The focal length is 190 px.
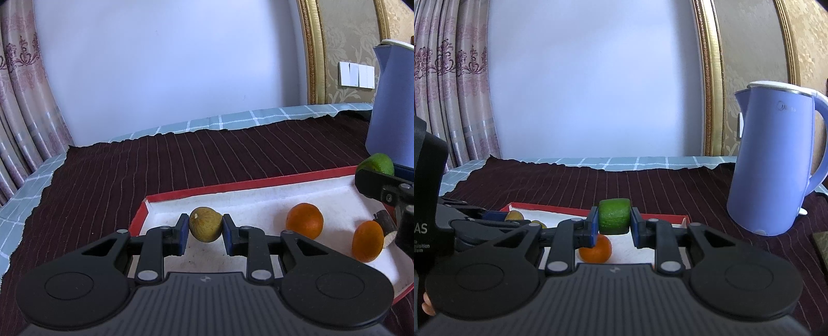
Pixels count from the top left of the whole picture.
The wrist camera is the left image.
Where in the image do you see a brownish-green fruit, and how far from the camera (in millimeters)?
(205, 227), 131 millimeters

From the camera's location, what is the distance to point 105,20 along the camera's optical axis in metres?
0.544

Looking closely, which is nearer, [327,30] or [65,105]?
[327,30]

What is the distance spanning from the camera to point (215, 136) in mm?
417

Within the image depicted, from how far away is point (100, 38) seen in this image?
594mm

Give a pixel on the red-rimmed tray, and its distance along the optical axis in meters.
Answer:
(259, 182), 0.231 meters

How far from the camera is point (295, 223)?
17.3 cm

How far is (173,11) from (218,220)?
0.750 m

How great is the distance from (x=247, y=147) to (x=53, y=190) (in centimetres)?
47.4

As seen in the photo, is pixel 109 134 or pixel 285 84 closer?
pixel 285 84

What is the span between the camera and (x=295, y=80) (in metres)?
0.632

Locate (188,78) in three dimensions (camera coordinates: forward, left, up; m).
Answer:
(0.692, 0.068, 0.362)

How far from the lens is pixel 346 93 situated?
520 millimetres

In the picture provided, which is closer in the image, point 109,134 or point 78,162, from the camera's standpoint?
point 78,162

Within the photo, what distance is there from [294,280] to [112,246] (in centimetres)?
8.5

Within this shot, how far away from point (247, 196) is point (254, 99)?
58.6 centimetres

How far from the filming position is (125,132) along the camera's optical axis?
2.852 feet

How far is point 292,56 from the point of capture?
1.885 feet

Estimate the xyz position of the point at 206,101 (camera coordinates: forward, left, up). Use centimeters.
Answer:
(74.3, -0.6, 28.2)
